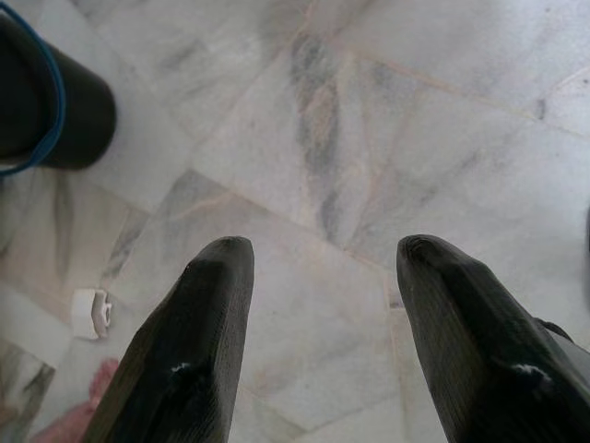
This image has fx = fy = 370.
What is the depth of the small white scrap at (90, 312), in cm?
79.1
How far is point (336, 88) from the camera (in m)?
0.667
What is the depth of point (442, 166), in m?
0.612
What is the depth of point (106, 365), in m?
0.791
